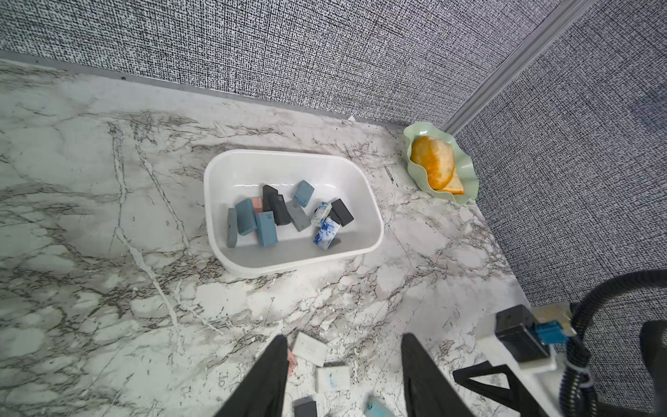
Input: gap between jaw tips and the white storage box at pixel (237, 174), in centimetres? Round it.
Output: 30 centimetres away.
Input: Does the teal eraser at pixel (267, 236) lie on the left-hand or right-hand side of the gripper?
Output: Going by the photo, left.
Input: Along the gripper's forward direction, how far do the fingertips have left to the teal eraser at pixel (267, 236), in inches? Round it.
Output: 8 inches in the pointing direction.
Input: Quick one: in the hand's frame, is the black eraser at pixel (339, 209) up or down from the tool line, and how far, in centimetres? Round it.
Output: Shift 9 centimetres down.
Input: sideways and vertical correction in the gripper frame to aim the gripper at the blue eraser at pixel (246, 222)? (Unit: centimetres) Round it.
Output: You'd move 13 centimetres to the left and 7 centimetres down.
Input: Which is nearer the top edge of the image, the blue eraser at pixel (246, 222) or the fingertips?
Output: The blue eraser at pixel (246, 222) is nearer the top of the image than the fingertips.
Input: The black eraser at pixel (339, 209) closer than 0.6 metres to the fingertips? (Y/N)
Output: Y
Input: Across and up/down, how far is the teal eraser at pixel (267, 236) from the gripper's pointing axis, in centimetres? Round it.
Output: To line the gripper up with the teal eraser at pixel (267, 236) in its own frame, it should move 10 centimetres to the left and 8 centimetres down.
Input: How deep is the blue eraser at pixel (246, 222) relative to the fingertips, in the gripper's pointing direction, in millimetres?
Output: Estimated 215 millimetres.
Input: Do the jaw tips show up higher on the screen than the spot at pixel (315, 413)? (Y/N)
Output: Y.
